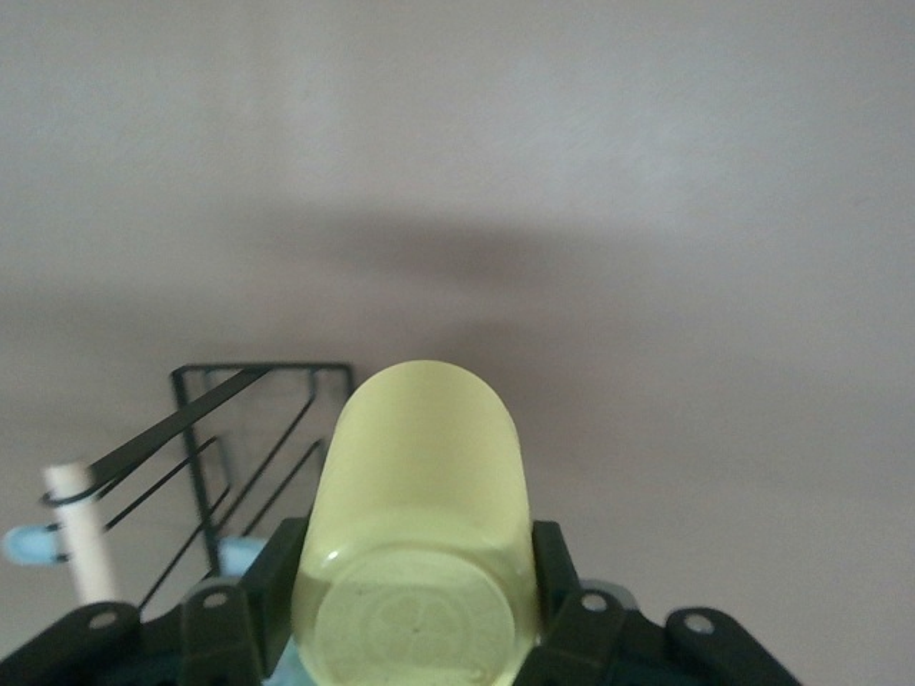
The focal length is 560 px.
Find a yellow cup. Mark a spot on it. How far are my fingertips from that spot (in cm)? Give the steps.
Where the fingertips would meet: at (424, 546), depth ≈ 16.4 cm
Yellow cup: at (415, 593), depth ≈ 12.8 cm
Ahead = object depth − fingertip depth = 12.8 − 16.4 = -3.6 cm
Right of the fingertips ≈ 0.0 cm
Down from the fingertips ≈ -0.2 cm
Straight-line distance = √(ahead² + right² + down²) = √((-3.6)² + 0.0² + (-0.2)²) = 3.6 cm
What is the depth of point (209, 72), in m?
0.339
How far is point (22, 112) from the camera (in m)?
0.361
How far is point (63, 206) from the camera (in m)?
0.375
